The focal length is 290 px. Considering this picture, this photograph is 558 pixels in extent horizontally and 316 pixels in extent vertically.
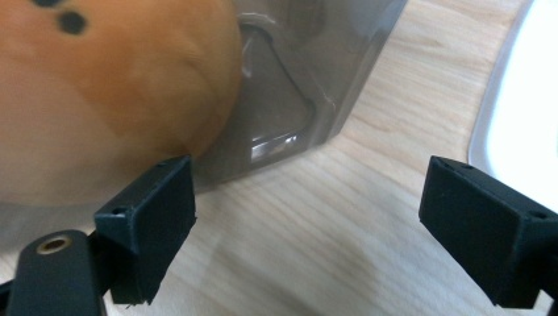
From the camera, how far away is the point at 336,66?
0.184m

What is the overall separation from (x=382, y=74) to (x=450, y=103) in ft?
0.143

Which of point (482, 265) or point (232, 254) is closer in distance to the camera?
point (482, 265)

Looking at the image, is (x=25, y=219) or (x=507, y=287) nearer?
(x=507, y=287)

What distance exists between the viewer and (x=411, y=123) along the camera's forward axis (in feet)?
0.524

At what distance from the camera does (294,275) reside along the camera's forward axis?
0.115 metres

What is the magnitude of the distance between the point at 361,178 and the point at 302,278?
5.5 cm

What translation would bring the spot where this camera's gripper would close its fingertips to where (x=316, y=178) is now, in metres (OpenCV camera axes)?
(0.010, 0.003, 0.027)

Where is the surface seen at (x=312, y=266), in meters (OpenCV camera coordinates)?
(0.014, 0.045, 0.117)

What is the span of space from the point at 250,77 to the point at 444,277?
142 millimetres

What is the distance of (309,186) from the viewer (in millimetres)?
136

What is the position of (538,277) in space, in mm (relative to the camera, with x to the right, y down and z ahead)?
(56, 26, 61)

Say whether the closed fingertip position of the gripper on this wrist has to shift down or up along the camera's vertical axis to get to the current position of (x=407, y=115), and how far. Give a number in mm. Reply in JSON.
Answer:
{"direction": "up", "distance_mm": 31}

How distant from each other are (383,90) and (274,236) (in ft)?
0.365

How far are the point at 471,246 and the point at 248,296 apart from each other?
7.8cm

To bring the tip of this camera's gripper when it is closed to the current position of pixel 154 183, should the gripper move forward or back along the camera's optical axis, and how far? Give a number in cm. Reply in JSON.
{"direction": "back", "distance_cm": 4.3}

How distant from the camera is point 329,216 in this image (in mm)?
129

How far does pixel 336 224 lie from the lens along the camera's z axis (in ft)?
0.416

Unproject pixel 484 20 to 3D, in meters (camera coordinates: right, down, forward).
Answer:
(0.158, -0.105, 0.218)

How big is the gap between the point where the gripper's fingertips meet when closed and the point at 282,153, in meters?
0.035

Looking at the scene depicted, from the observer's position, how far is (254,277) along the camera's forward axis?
0.114 meters

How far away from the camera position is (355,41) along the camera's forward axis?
0.649 feet

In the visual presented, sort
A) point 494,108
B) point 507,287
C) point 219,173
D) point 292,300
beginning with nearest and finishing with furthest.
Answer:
point 507,287 → point 292,300 → point 219,173 → point 494,108

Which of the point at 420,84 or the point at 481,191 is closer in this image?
the point at 481,191

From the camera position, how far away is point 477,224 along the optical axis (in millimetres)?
70

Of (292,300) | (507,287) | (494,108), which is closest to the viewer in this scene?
(507,287)

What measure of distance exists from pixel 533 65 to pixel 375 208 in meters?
0.164
